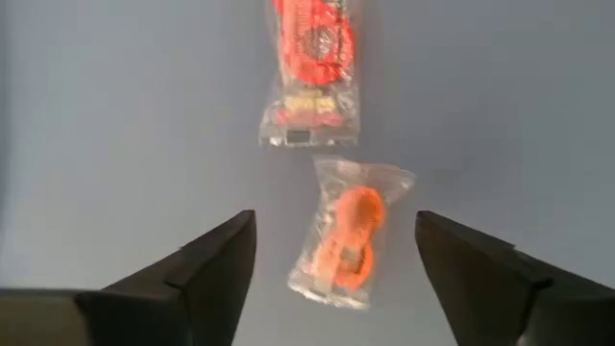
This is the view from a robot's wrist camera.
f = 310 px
Horizontal alignment with the red packet near (309, 58) requires moving which way, left or right? Reply in plain English.
To grasp the red packet near (309, 58), the jaws have to slide left.

I'm the arm. In my wrist camera, how far is the red packet near (309, 58) above or below where I'm pointing? Reply in plain English.
In the tool frame, the red packet near (309, 58)'s up/down displacement from the approach line is 57mm up.

How far does the TCP still need to travel forward to reach the level of the red packet near (309, 58)? Reply in plain English.
For the fingertips to be even with the red packet near (309, 58), the arm must advance 15mm.

